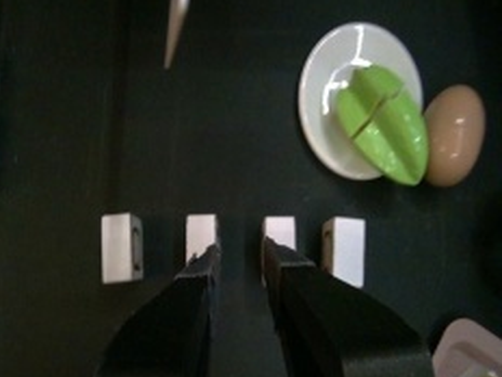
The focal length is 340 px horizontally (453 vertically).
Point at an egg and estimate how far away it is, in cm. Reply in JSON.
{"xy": [455, 120], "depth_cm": 23.1}
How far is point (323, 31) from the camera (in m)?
0.282
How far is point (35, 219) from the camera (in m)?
0.270
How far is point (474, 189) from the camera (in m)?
0.263
